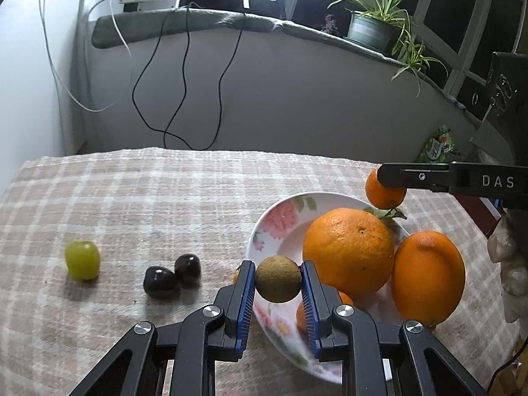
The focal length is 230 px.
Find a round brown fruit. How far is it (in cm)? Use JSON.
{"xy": [278, 278], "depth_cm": 10.6}
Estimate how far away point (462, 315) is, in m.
0.182
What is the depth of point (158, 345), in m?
0.060
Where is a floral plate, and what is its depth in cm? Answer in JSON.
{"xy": [279, 218], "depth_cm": 19.3}
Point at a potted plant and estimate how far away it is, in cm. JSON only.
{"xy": [372, 27], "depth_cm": 46.0}
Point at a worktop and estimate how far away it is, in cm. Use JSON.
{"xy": [133, 199], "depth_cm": 20.0}
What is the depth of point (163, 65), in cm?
37.1
